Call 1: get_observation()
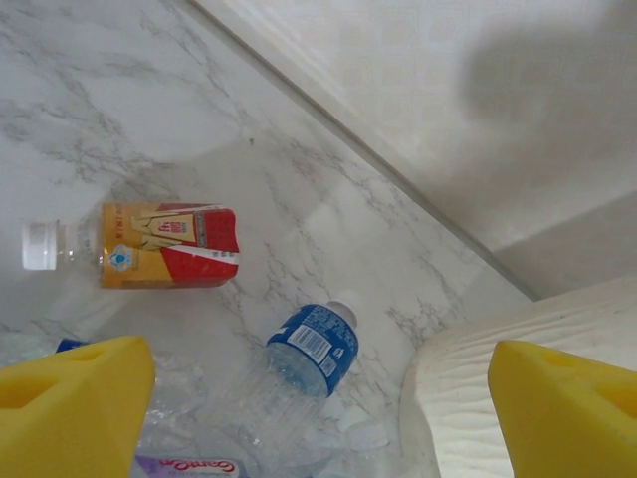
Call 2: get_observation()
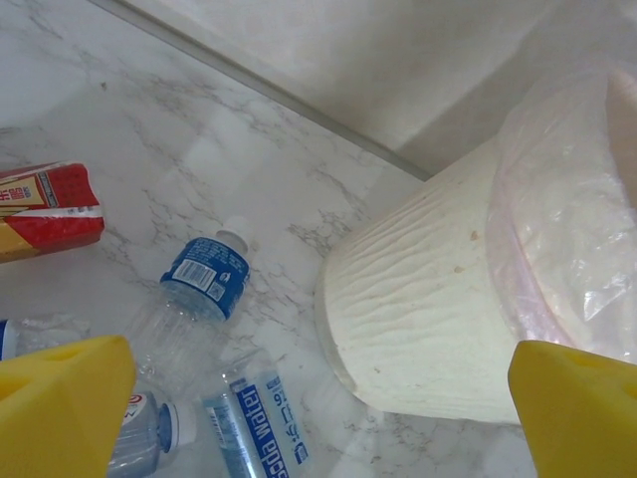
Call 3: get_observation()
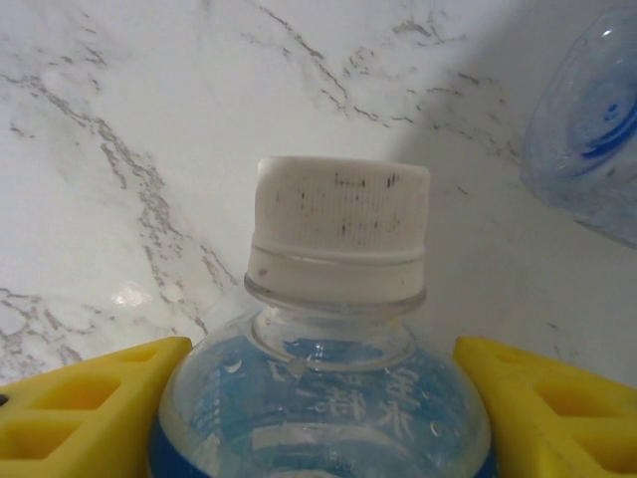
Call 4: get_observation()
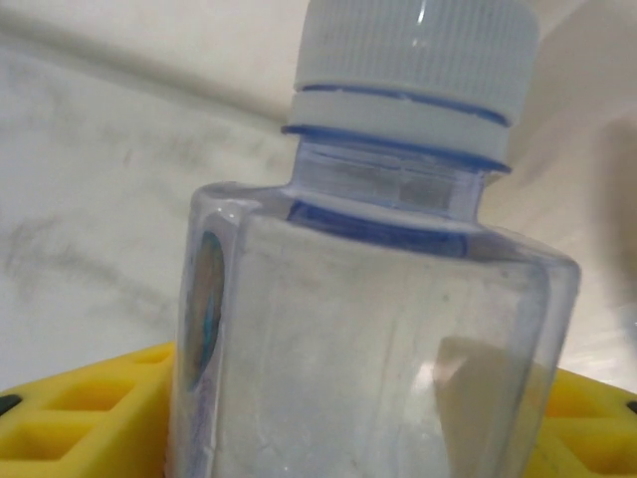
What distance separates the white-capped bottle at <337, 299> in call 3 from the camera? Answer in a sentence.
Measured from the camera, the white-capped bottle at <337, 299> in call 3 is 73 millimeters away.
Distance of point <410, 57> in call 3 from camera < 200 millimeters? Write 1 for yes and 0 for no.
1
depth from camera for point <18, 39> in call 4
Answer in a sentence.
Seen from the camera, point <18, 39> in call 4 lies at a depth of 392 millimeters.
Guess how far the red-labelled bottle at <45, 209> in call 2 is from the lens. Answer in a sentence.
The depth of the red-labelled bottle at <45, 209> in call 2 is 259 millimeters.
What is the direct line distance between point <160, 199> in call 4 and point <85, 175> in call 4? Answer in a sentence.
distance from point <160, 199> in call 4 to point <85, 175> in call 4 is roughly 73 millimeters
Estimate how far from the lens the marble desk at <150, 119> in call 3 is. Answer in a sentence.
The marble desk at <150, 119> in call 3 sits 103 millimeters from the camera.
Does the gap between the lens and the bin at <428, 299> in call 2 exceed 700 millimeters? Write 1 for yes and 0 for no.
0
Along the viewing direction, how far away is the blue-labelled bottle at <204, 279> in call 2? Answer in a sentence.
Looking through the camera, the blue-labelled bottle at <204, 279> in call 2 is about 300 millimeters away.
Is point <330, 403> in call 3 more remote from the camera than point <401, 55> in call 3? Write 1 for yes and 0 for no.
0
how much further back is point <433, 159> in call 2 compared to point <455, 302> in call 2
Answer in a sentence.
Relative to point <455, 302> in call 2, point <433, 159> in call 2 is further back by 371 millimeters.
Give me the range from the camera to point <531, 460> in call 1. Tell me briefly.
The depth at point <531, 460> in call 1 is 78 millimeters.
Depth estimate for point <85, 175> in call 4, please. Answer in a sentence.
Looking through the camera, point <85, 175> in call 4 is about 380 millimeters away.
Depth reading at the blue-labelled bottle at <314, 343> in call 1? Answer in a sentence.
The blue-labelled bottle at <314, 343> in call 1 has a depth from the camera of 288 millimeters.
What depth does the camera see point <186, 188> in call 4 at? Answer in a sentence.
From the lens, point <186, 188> in call 4 is about 424 millimeters away.
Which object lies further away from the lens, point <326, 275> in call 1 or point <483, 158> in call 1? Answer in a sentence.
For point <326, 275> in call 1 versus point <483, 158> in call 1, the deeper object is point <483, 158> in call 1.
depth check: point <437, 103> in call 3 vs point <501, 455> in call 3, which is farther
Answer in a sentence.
Between point <437, 103> in call 3 and point <501, 455> in call 3, the more distant from the lens is point <437, 103> in call 3.
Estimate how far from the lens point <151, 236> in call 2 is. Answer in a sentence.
The camera is separated from point <151, 236> in call 2 by 351 millimeters.
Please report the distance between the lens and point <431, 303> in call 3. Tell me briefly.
The depth at point <431, 303> in call 3 is 116 millimeters.
